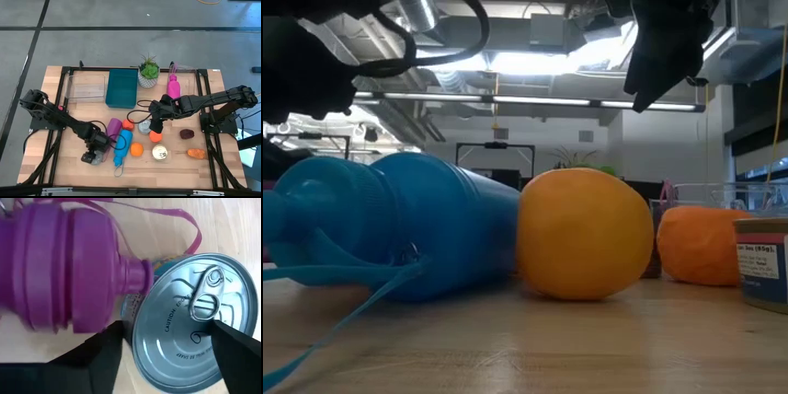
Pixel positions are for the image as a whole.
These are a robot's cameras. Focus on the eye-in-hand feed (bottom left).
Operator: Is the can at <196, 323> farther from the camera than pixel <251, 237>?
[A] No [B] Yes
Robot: A
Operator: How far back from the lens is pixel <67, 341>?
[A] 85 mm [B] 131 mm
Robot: B
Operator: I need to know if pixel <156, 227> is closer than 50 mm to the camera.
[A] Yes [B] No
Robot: B
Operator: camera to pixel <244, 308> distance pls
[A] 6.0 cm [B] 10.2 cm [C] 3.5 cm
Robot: B
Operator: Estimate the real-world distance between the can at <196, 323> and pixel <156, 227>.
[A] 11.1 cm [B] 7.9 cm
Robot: B
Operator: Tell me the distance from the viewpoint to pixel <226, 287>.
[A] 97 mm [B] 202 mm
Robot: A
